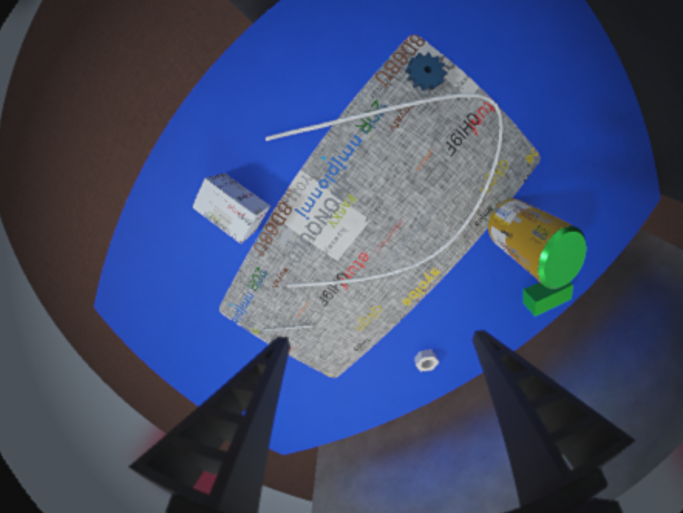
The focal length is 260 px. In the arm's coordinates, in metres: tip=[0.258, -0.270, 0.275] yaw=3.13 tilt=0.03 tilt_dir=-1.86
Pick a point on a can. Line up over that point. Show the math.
Can: at (538, 241)
Spot straight below the gripper: (367, 200)
Gap right in the picture ≈ 0.155 m
Gap up in the picture ≈ -0.014 m
Picture right, in the arm's axes = (cos(yaw), sin(yaw)) = (cos(3.13), sin(3.13)) = (-1.000, 0.012)
Picture up, in the arm's axes = (-sin(yaw), cos(yaw)) = (-0.012, -1.000)
Move = gap right * picture right + gap up * picture up = 0.155 * (-1.000, 0.012) + (-0.014) * (-0.012, -1.000) = (-0.155, 0.016) m
Target = tip + move = (0.258, -0.270) + (-0.155, 0.016) = (0.103, -0.254) m
Length of the move = sqrt((-0.155)^2 + 0.016^2) = 0.156 m
Lined up already (within 0.02 m)? 0.156 >= 0.02, so no
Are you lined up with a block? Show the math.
Block: at (546, 297)
Spot straight below the gripper: (367, 200)
Gap right in the picture ≈ 0.258 m
Gap up in the picture ≈ -0.130 m
Picture right, in the arm's axes = (cos(yaw), sin(yaw)) = (cos(3.13), sin(3.13)) = (-1.000, 0.012)
Picture up, in the arm's axes = (-sin(yaw), cos(yaw)) = (-0.012, -1.000)
Move = gap right * picture right + gap up * picture up = 0.258 * (-1.000, 0.012) + (-0.130) * (-0.012, -1.000) = (-0.256, 0.133) m
Target = tip + move = (0.258, -0.270) + (-0.256, 0.133) = (0.002, -0.137) m
Length of the move = sqrt((-0.256)^2 + 0.133^2) = 0.288 m
Lined up (within 0.02 m)? 0.288 >= 0.02, so no
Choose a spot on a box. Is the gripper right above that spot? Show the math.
Box: at (231, 206)
Spot straight below the gripper: (367, 200)
Gap right in the picture ≈ -0.146 m
Gap up in the picture ≈ 0.011 m, ignoring height (the point only appears below the landing spot because of the viewpoint)
Picture right, in the arm's axes = (cos(yaw), sin(yaw)) = (cos(3.13), sin(3.13)) = (-1.000, 0.012)
Picture up, in the arm's axes = (-sin(yaw), cos(yaw)) = (-0.012, -1.000)
Move = gap right * picture right + gap up * picture up = -0.146 * (-1.000, 0.012) + 0.011 * (-0.012, -1.000) = (0.146, -0.013) m
Target = tip + move = (0.258, -0.270) + (0.146, -0.013) = (0.404, -0.283) m
Length of the move = sqrt(0.146^2 + (-0.013)^2) = 0.147 m
Lined up (within 0.02 m)? 0.147 >= 0.02, so no
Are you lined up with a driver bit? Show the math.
Driver bit: at (288, 326)
Spot straight below the gripper: (367, 200)
Gap right in the picture ≈ -0.121 m
Gap up in the picture ≈ -0.181 m
Picture right, in the arm's axes = (cos(yaw), sin(yaw)) = (cos(3.13), sin(3.13)) = (-1.000, 0.012)
Picture up, in the arm's axes = (-sin(yaw), cos(yaw)) = (-0.012, -1.000)
Move = gap right * picture right + gap up * picture up = -0.121 * (-1.000, 0.012) + (-0.181) * (-0.012, -1.000) = (0.123, 0.180) m
Target = tip + move = (0.258, -0.270) + (0.123, 0.180) = (0.381, -0.090) m
Length of the move = sqrt(0.123^2 + 0.180^2) = 0.218 m
Lined up (within 0.02 m)? 0.218 >= 0.02, so no
